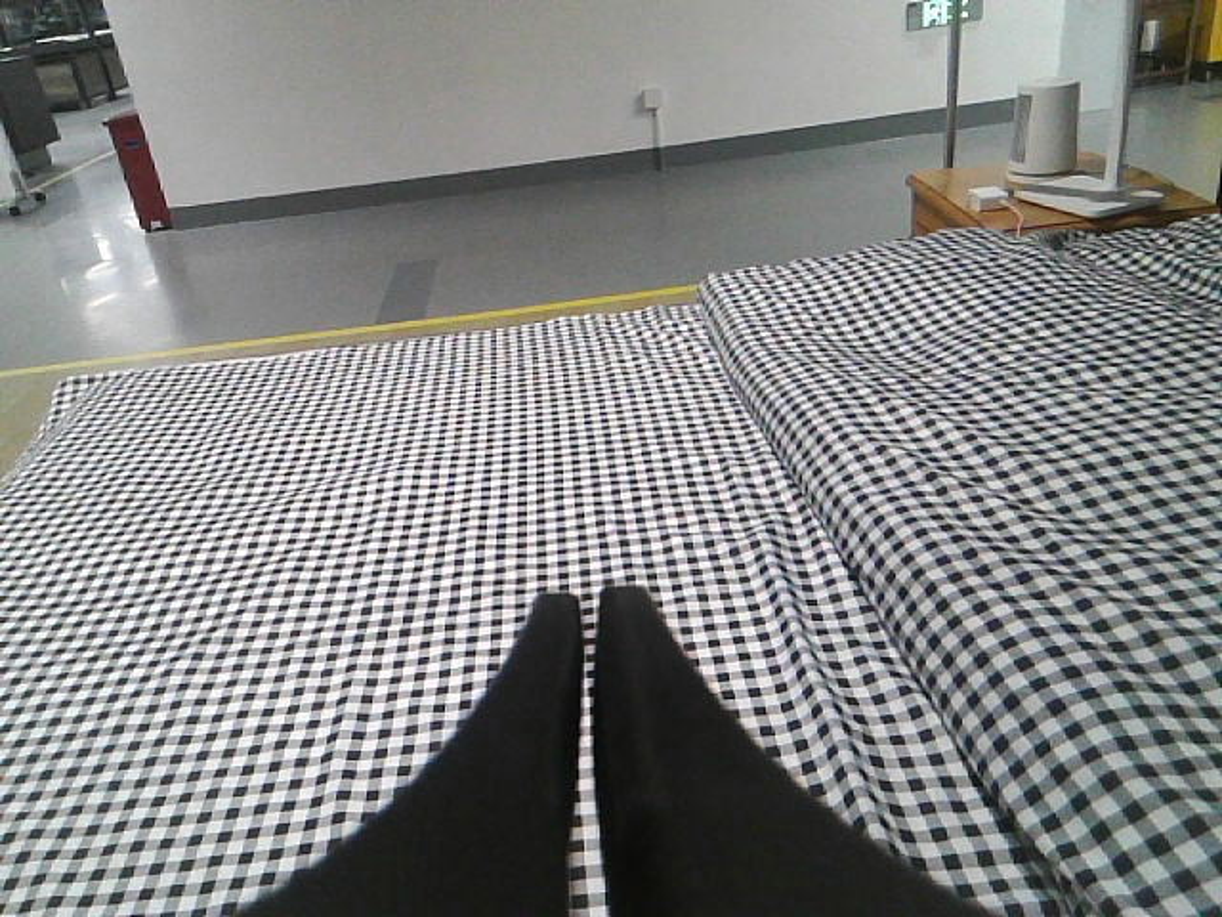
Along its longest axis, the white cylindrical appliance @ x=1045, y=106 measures 0.17 m.
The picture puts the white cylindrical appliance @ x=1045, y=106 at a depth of 1.79 m.
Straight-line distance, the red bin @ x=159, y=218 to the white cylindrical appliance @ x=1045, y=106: 3.95 m.
